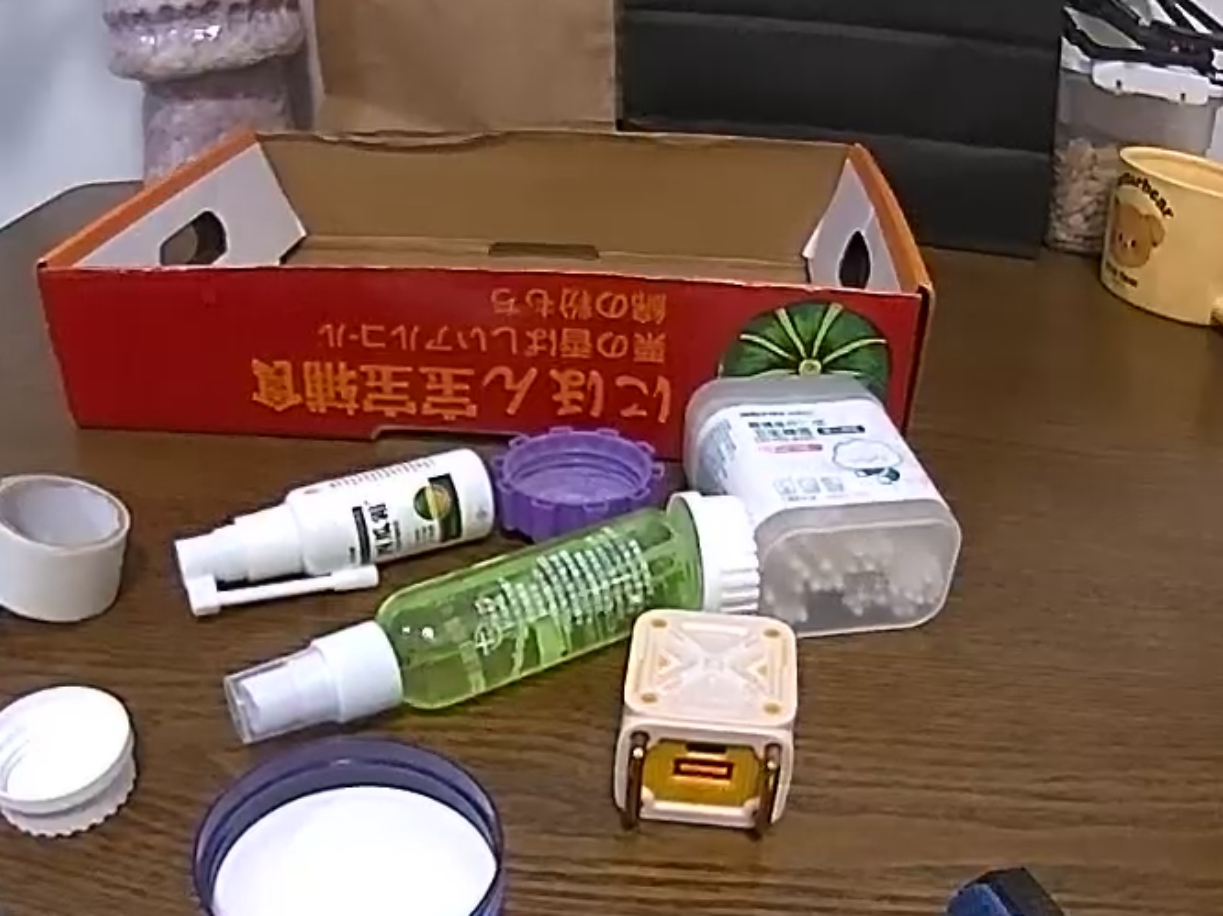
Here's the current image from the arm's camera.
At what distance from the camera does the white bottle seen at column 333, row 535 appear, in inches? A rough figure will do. Looks like 13 in.
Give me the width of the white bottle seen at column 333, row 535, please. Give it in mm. Best guess: 33 mm.
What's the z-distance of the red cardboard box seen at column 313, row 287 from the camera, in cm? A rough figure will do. It's 38 cm away.
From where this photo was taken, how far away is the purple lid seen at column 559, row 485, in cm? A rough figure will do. Maybe 35 cm.
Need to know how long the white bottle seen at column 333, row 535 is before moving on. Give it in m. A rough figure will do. Roughly 0.10 m at its longest.
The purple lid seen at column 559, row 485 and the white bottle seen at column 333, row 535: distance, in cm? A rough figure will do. roughly 7 cm
